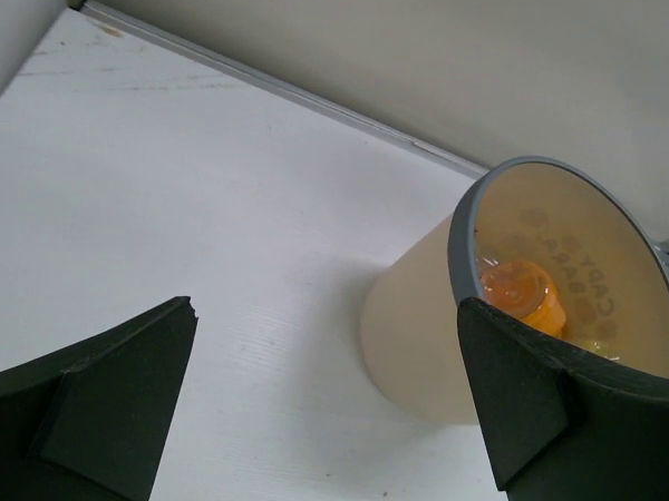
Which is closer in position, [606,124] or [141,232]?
[141,232]

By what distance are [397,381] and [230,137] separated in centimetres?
37.6

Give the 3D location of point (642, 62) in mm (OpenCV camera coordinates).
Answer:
(405, -247, 564)

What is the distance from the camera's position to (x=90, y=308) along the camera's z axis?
1.448 feet

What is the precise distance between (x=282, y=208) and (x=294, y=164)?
0.075 metres

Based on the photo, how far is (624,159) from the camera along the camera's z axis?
71.1 cm

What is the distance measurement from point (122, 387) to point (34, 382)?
0.086 ft

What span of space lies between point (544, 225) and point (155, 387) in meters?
0.461

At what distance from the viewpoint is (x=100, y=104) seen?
0.535 m

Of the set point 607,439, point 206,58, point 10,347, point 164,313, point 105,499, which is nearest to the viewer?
point 607,439

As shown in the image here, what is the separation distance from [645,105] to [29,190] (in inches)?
31.46

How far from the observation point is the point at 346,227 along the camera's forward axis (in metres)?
0.596

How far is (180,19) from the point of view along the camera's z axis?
2.061ft

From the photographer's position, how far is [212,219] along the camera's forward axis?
52.8cm

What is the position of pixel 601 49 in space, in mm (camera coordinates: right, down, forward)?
(347, -261, 559)

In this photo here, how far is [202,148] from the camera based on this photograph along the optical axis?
56.2 centimetres

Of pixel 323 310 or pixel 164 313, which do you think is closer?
pixel 164 313

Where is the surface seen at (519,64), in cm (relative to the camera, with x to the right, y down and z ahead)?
(25.5, -25.8, 59.8)

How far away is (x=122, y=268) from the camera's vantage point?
468 mm

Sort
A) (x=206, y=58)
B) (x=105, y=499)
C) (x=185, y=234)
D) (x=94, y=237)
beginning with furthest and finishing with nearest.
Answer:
(x=206, y=58)
(x=185, y=234)
(x=94, y=237)
(x=105, y=499)

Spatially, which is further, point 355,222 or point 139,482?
point 355,222

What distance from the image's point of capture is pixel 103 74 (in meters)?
0.553

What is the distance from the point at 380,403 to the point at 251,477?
0.545 feet
